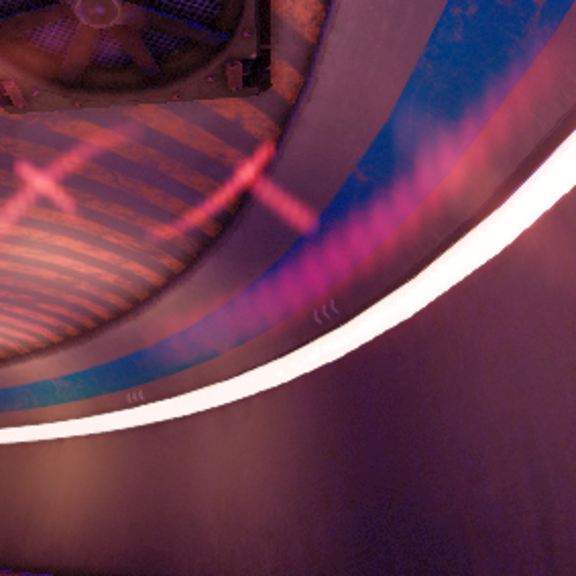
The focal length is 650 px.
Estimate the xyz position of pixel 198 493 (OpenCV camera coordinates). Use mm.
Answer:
(-3706, 7709, 26263)

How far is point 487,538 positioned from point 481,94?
25.4ft

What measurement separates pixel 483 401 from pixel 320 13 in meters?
7.70

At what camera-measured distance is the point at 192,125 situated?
15.5 meters

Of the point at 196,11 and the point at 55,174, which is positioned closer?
the point at 196,11

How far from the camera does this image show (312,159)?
49.5ft

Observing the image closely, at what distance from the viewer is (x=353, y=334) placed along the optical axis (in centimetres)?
1950

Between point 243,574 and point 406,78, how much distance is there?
1753 cm

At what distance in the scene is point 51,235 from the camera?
21.1 m

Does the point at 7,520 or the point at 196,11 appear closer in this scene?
the point at 196,11

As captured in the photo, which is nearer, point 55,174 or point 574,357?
point 574,357

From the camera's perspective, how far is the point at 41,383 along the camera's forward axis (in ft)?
113

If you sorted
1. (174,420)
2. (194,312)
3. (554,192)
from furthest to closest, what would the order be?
(174,420) → (194,312) → (554,192)

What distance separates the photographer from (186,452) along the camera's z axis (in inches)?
1083

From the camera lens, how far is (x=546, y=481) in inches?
461

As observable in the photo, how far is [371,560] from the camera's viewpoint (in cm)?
1736

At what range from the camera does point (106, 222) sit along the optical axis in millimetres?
20437

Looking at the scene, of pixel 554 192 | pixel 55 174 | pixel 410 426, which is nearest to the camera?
pixel 554 192

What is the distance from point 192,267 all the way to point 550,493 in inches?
530

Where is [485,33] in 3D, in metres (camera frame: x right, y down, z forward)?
(2.94, -3.98, 10.46)

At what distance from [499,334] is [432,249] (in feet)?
7.93

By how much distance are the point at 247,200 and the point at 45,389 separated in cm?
2193

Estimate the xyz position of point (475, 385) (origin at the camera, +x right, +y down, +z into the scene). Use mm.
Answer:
(3271, 1675, 13631)
